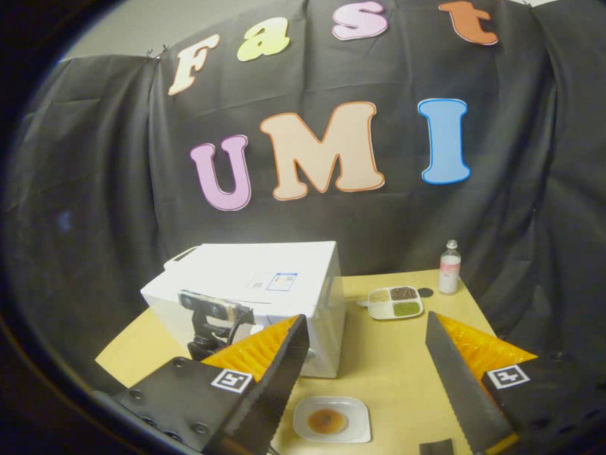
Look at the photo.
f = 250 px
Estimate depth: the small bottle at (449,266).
0.569 meters
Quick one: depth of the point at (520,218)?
0.567 meters
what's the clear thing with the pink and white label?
a bottle
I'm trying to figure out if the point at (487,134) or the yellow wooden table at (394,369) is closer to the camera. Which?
the yellow wooden table at (394,369)
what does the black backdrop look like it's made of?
fabric
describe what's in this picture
A gripper with two jaws is over a table holding a big white box-shaped object, a bottle, a sectioned tray and a dish of brown liquid, with colorful letters on a dark backdrop behind.
